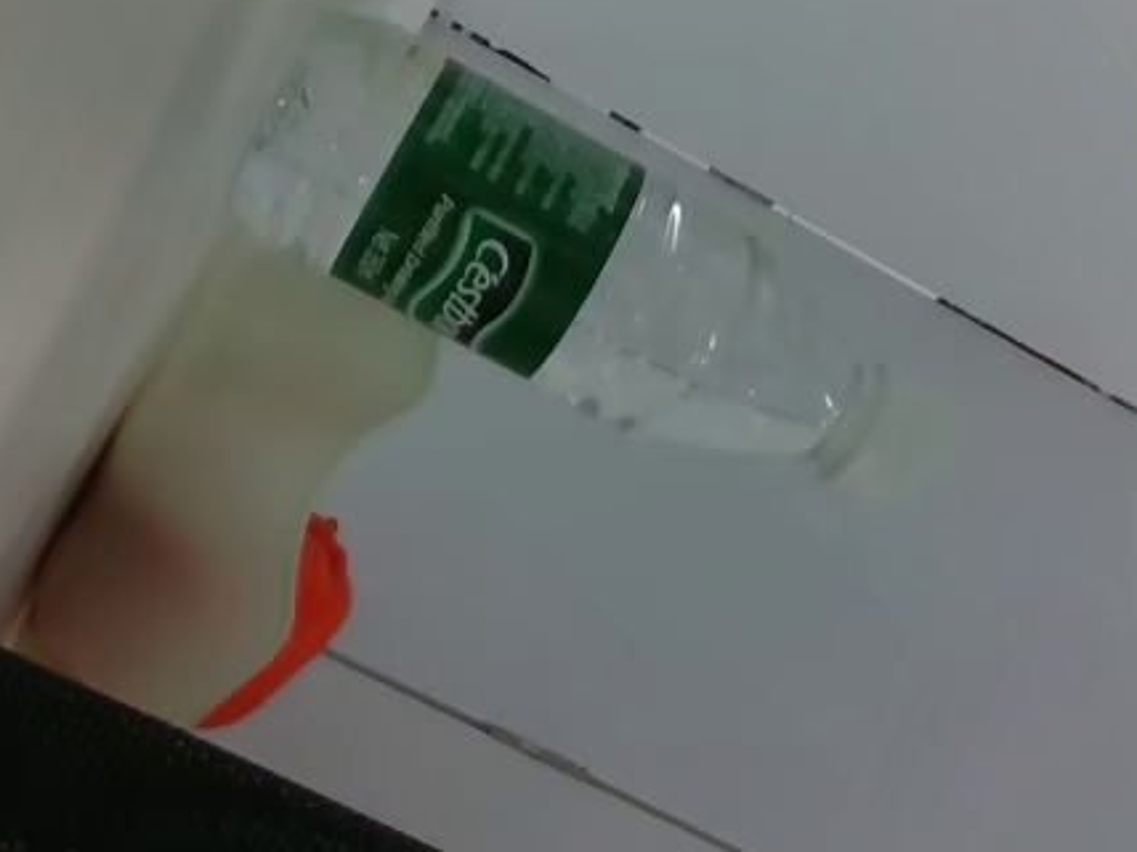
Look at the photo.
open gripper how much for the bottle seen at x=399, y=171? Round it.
6 cm
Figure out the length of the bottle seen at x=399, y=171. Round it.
16 cm
